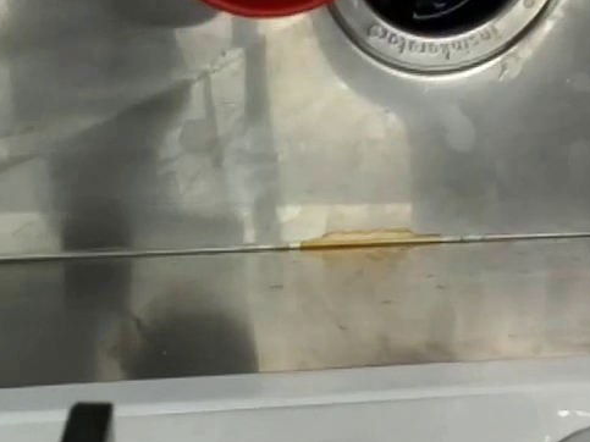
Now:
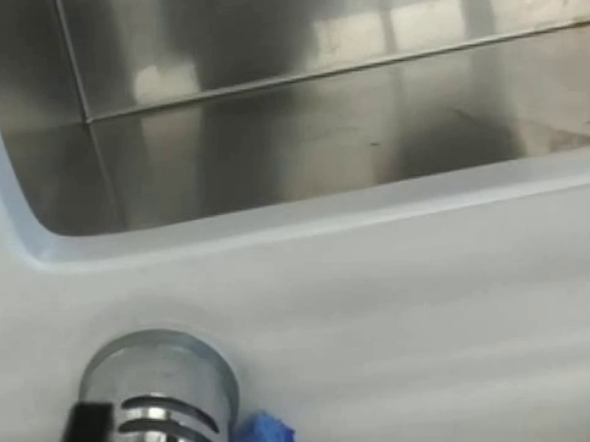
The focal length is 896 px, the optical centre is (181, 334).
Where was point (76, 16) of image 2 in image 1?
out of view
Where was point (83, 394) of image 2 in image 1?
out of view
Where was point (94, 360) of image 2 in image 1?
out of view
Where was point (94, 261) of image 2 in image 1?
out of view
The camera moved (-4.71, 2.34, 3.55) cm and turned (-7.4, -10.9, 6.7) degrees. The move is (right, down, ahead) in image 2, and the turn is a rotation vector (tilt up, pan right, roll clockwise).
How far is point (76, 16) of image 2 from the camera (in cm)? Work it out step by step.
In image 1: out of view, so can't triangulate
Estimated depth ~ 37.7 cm
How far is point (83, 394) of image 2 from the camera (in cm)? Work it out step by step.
In image 1: out of view, so can't triangulate
Estimated depth ~ 24.6 cm
